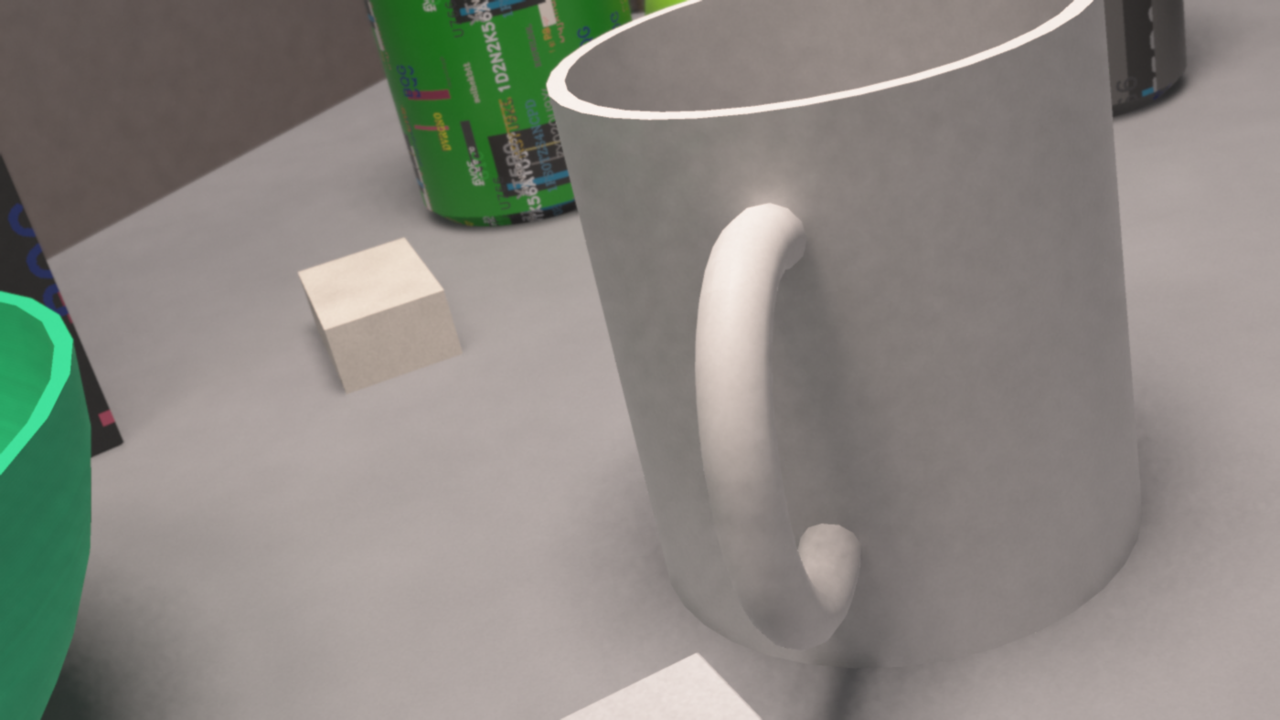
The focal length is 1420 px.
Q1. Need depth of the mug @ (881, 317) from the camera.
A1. approx. 203 millimetres

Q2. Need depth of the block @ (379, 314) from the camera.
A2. approx. 372 millimetres

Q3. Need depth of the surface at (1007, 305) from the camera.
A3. approx. 206 millimetres

